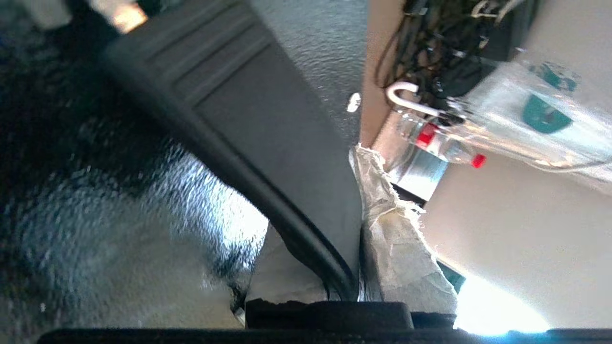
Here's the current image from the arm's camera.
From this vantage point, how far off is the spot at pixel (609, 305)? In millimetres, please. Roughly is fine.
554 mm
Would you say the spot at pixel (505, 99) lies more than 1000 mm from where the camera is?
No
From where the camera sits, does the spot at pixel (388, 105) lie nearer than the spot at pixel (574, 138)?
No
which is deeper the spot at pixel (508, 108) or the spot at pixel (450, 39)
The spot at pixel (450, 39)
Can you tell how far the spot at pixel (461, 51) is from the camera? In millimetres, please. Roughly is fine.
666 mm
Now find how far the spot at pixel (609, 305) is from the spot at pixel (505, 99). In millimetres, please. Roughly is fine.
431 mm
